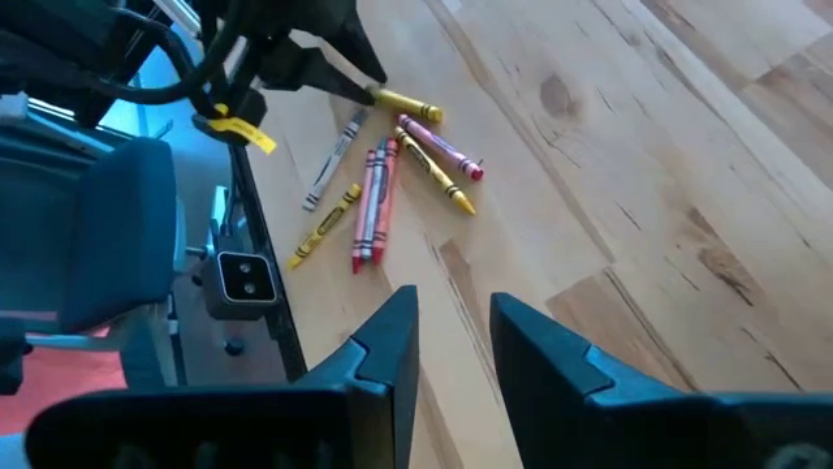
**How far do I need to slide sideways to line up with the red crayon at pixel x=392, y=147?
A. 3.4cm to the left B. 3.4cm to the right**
A.

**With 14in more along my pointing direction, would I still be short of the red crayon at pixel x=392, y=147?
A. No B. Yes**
A.

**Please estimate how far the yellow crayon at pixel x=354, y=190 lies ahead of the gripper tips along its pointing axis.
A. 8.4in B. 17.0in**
A.

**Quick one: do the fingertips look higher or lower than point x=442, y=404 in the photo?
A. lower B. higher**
B.

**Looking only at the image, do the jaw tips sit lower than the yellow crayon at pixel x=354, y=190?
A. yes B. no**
A.

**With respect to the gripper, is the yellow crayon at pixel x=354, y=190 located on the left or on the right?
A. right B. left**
B.

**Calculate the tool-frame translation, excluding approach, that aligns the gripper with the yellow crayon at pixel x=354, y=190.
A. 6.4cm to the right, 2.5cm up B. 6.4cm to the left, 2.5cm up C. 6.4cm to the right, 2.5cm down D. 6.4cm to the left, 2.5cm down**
D.

